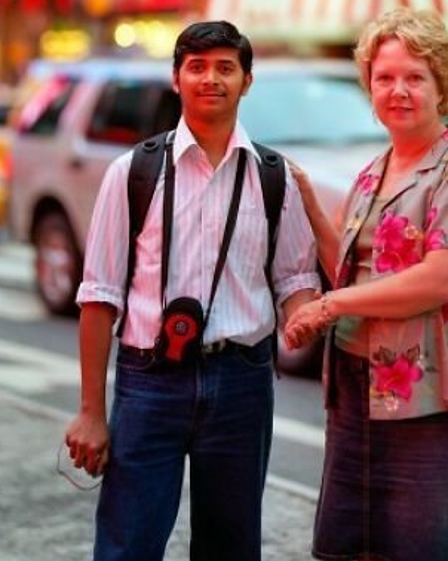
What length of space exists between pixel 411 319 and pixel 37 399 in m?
5.75

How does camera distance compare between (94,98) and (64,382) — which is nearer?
(64,382)

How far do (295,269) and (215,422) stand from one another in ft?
1.45

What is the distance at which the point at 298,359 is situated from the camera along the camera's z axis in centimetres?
999

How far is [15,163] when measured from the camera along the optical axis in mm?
13458

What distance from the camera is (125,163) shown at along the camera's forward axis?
4144 mm

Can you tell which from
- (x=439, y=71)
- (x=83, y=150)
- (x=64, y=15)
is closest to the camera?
(x=439, y=71)

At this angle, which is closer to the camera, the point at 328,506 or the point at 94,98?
the point at 328,506

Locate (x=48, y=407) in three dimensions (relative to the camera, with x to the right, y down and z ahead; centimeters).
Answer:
(-94, 68, 913)

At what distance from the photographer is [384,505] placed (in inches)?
157

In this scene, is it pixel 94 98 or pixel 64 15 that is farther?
pixel 64 15

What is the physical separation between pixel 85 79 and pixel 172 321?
913 centimetres

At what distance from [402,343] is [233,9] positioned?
31.8m

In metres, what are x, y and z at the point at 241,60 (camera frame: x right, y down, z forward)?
(0.04, -0.53, 4.10)

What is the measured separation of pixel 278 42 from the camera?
33534 millimetres

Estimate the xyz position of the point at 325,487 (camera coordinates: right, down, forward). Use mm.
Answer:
(246, 501, 4108)

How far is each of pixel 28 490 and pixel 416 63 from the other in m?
3.83

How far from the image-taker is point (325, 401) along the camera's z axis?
13.5 feet

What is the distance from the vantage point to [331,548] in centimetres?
407

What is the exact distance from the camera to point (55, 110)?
1316 centimetres

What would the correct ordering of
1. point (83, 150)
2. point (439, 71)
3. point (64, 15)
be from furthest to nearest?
point (64, 15) > point (83, 150) > point (439, 71)

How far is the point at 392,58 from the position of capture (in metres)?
3.97

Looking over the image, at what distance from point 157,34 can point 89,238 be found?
36.1 meters
